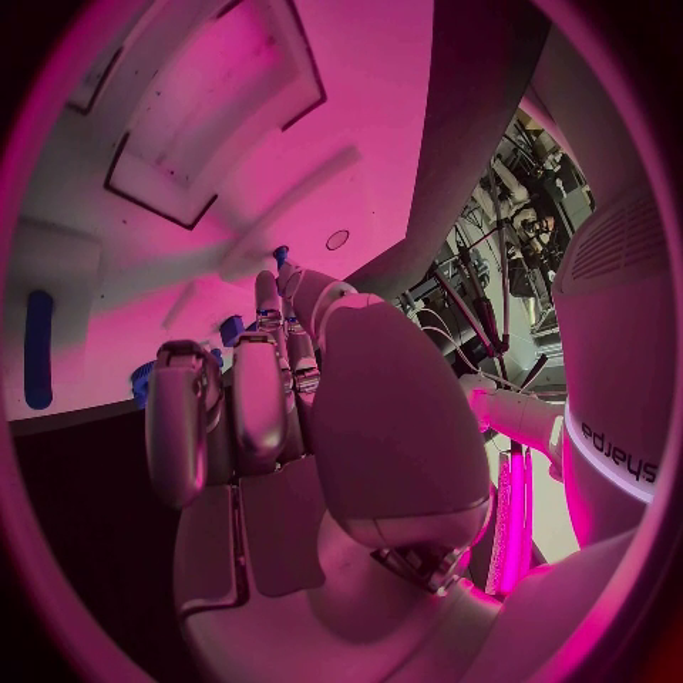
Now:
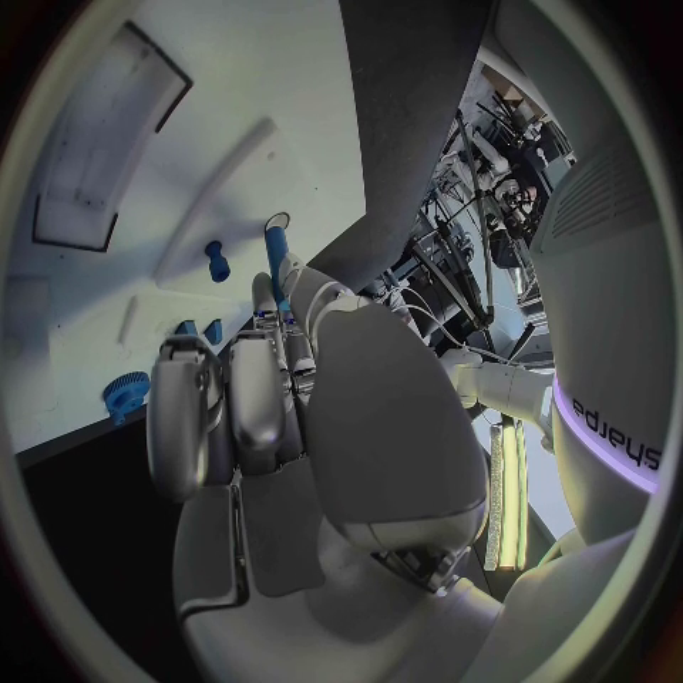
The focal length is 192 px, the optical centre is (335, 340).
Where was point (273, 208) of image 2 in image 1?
[339, 225]
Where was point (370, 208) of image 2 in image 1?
[409, 233]
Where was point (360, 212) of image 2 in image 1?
[401, 236]
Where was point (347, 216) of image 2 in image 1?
[390, 239]
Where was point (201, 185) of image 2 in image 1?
[288, 191]
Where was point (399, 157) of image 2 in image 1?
[441, 191]
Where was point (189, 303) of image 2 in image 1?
[243, 299]
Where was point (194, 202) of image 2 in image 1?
[278, 205]
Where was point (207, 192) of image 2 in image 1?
[291, 199]
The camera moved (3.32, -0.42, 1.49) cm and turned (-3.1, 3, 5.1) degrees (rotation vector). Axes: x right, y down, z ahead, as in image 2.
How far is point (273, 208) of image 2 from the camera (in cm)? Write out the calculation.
In image 1: (339, 225)
Lens distortion: too large to triangulate
Depth ≈ 12.1 cm
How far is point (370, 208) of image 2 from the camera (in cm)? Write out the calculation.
In image 1: (409, 233)
Lens distortion: too large to triangulate
Depth ≈ 22.2 cm
